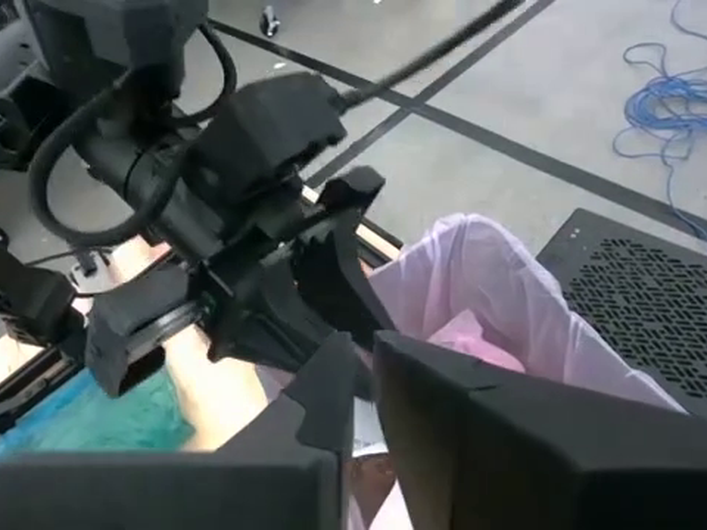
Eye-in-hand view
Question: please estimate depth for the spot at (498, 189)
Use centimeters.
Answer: I'd estimate 169.7 centimeters.

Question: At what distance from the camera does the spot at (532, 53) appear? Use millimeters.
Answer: 2111 millimeters or so.

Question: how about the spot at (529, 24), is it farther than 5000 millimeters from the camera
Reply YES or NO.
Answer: NO.

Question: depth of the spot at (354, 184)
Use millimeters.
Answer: That's 265 millimeters.

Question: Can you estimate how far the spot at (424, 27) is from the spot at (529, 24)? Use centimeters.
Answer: Just about 50.2 centimeters.

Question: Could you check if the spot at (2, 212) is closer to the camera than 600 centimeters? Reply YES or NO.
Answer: YES.

